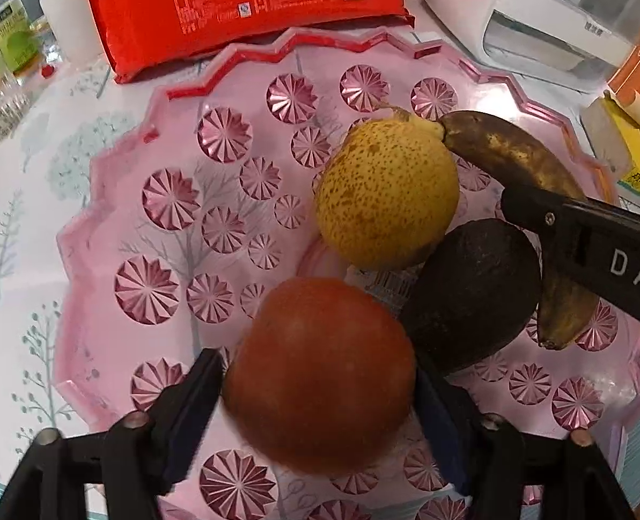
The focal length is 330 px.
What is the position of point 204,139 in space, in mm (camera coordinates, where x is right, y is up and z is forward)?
(-56, 59, 146)

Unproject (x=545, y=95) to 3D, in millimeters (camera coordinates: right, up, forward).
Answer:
(251, 184, 268)

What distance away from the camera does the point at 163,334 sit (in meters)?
0.118

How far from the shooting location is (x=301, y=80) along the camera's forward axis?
0.535 ft

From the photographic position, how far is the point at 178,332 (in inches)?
4.85

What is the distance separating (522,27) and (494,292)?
0.939ft

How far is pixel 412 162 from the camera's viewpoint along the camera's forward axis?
0.121 metres

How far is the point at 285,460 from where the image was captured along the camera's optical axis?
8.2cm

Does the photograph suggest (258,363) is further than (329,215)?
No

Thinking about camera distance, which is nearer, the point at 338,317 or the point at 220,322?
the point at 338,317

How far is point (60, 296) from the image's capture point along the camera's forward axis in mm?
157

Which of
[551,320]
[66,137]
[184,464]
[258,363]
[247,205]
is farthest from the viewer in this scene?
[66,137]

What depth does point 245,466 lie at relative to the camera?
0.332 feet

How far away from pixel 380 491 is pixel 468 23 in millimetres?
370

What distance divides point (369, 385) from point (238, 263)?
9.5 centimetres

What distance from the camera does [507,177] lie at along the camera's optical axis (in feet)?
0.481

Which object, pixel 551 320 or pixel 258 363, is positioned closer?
pixel 258 363

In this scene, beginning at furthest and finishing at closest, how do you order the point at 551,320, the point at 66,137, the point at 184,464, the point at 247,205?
the point at 66,137, the point at 247,205, the point at 551,320, the point at 184,464

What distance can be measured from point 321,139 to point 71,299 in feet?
0.484

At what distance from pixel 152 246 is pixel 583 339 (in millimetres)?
214

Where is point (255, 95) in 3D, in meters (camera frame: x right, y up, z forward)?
(-0.033, 0.086, 0.156)

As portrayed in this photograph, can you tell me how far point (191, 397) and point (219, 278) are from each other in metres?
0.073

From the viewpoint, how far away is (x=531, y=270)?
0.121 m
